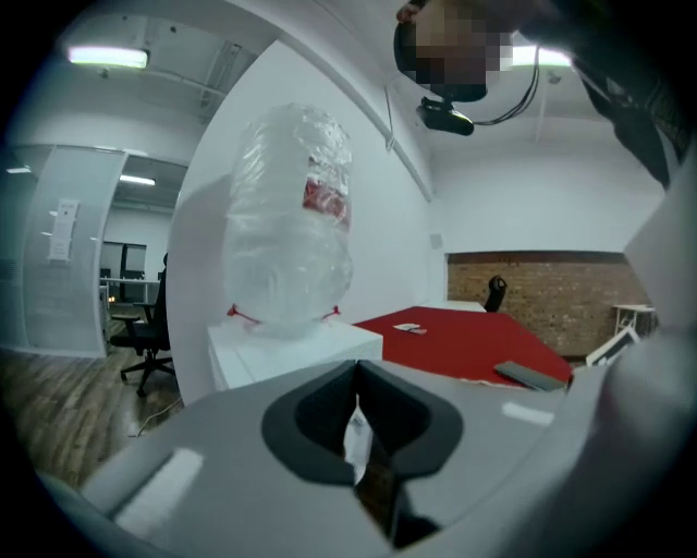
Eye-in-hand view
How far is the spot at (260, 165) from me, looking through this camera?
Answer:
212 mm
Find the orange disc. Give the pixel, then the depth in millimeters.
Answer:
not found
Is there a bottle in view? (yes/no)
Answer:
yes
